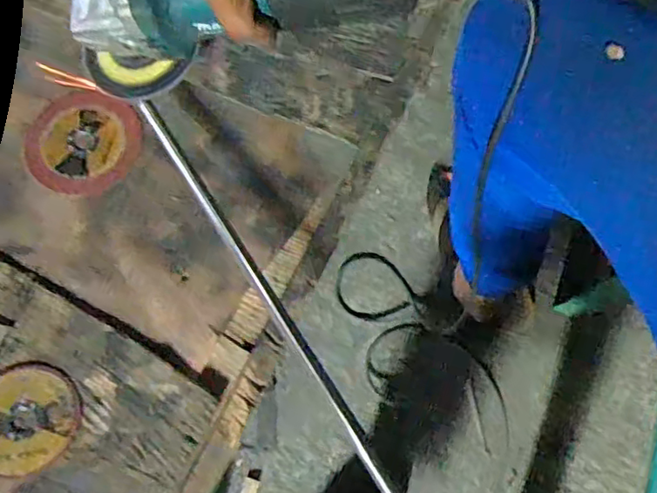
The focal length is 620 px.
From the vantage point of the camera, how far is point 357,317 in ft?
2.763

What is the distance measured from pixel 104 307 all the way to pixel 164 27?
0.660ft

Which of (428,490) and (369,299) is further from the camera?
(369,299)

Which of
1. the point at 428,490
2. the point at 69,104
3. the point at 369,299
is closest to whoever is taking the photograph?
the point at 69,104

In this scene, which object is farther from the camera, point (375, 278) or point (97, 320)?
point (375, 278)

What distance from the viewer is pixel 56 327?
44.0cm

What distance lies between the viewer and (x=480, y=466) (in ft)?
2.582

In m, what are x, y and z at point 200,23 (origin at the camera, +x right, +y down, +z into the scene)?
(-0.084, -0.148, 0.408)

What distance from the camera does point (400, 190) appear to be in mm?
897

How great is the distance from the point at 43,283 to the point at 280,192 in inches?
7.41

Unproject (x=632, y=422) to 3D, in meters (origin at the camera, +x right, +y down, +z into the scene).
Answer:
(0.389, 0.225, 0.791)

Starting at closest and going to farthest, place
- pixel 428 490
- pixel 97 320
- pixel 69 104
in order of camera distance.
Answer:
pixel 97 320, pixel 69 104, pixel 428 490

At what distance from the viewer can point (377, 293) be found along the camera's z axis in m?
0.856

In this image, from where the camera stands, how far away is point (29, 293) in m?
0.448

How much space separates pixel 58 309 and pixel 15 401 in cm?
6.8

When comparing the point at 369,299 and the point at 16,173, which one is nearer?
the point at 16,173

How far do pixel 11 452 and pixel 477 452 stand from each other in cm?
57.6

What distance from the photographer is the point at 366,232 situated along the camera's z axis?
878mm

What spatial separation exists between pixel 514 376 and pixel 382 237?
259mm

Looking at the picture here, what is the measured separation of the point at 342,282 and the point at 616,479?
428 millimetres

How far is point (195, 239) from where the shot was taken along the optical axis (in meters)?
0.469

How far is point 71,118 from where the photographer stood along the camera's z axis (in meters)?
0.499

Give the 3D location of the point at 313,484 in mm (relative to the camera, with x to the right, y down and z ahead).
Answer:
(-19, 301, 779)
